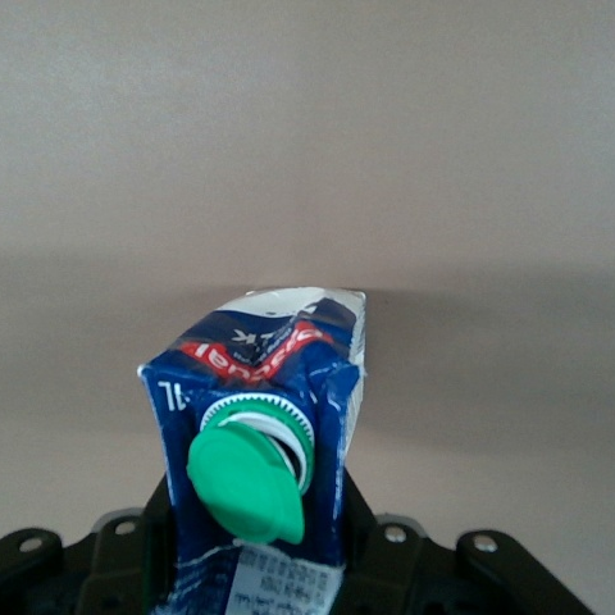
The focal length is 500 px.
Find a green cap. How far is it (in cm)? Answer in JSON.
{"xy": [241, 479], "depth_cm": 11.4}
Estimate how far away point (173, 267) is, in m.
0.316
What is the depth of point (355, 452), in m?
0.341
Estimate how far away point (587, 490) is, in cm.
33.3
